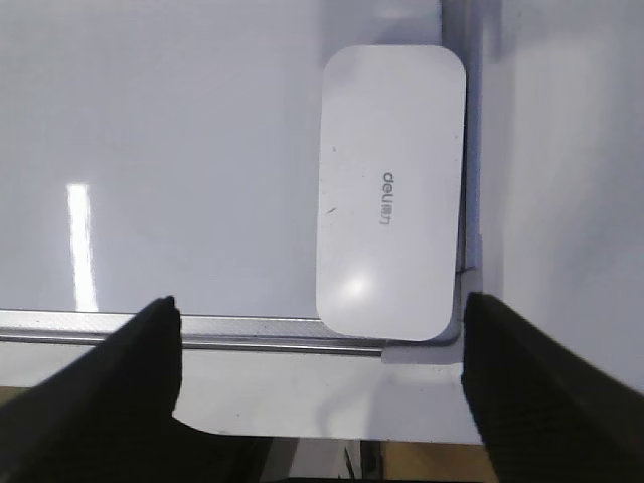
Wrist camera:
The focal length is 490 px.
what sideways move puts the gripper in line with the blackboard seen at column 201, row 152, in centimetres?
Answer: 6.0 centimetres to the left
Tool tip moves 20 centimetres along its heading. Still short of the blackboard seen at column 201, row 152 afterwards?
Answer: No
